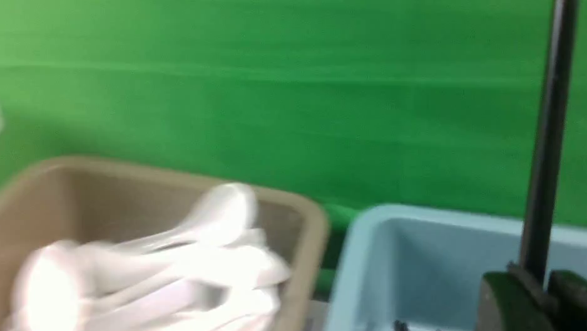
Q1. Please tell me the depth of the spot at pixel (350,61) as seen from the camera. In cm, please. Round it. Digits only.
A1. 36

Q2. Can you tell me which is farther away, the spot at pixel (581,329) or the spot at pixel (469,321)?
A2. spot at pixel (469,321)

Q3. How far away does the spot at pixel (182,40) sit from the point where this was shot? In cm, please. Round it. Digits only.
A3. 38

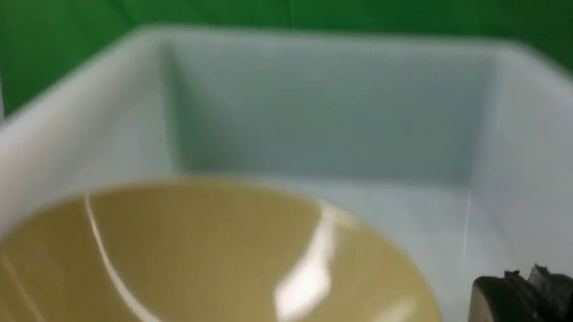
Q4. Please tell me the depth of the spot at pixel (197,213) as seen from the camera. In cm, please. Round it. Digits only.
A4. 37

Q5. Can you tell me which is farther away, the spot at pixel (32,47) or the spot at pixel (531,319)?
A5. spot at pixel (32,47)

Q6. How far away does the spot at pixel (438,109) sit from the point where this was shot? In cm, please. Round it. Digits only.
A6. 62

